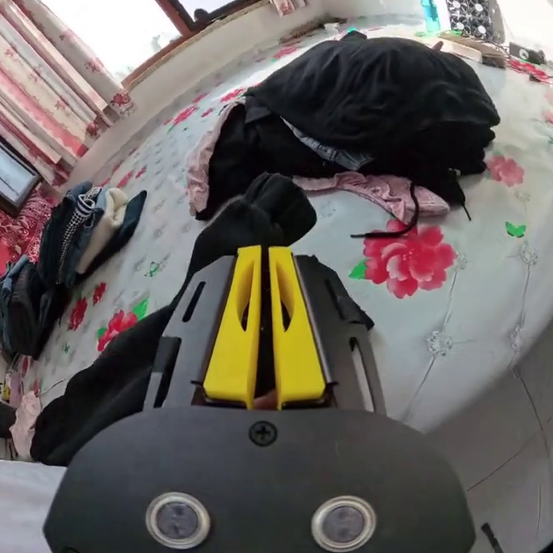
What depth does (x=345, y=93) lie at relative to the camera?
0.474 meters

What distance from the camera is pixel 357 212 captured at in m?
0.537

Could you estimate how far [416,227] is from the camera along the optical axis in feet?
1.505

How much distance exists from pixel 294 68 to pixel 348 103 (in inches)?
11.59

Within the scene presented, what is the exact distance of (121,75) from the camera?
1.482 m

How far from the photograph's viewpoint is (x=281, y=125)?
623 mm

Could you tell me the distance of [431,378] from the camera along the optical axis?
1.096 feet

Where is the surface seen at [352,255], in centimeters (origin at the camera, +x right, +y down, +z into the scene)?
(16.6, -4.3, 49.7)

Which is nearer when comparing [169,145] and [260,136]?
[260,136]

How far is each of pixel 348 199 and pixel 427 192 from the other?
0.197m

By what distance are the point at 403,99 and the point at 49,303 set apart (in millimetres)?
1798

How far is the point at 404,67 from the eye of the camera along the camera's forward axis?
34.4 cm

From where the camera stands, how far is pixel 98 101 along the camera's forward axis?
4.601 feet

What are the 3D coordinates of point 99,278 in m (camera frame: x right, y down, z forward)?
(-0.876, 0.027, 0.963)

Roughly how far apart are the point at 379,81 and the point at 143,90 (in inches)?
93.84

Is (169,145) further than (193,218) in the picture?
Yes

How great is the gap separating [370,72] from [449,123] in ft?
0.737

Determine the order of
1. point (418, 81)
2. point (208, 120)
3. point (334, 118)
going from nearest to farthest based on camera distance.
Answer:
point (418, 81)
point (334, 118)
point (208, 120)

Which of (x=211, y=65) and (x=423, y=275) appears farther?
(x=211, y=65)

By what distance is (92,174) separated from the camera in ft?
6.438

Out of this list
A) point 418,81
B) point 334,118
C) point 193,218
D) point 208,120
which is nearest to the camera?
point 418,81

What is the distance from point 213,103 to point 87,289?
1542 mm

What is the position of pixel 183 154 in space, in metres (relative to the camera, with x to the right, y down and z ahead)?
(-0.530, -0.691, 1.154)
